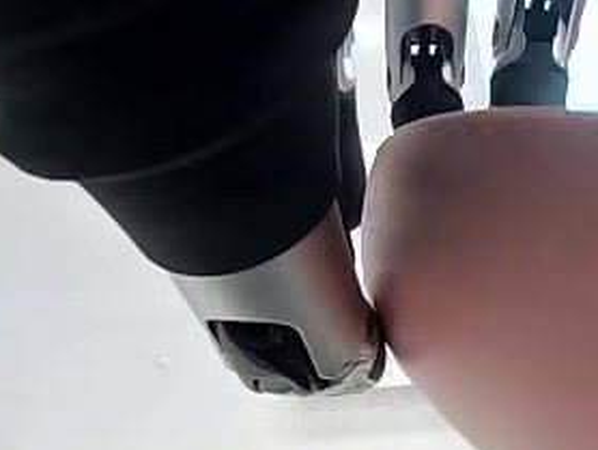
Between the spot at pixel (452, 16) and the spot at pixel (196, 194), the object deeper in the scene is the spot at pixel (452, 16).
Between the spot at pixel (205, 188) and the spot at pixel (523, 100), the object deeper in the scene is the spot at pixel (523, 100).
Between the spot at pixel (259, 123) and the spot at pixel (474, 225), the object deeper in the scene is the spot at pixel (474, 225).
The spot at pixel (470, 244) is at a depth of 9.4 cm.
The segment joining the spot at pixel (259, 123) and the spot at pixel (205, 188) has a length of 0.9 cm.
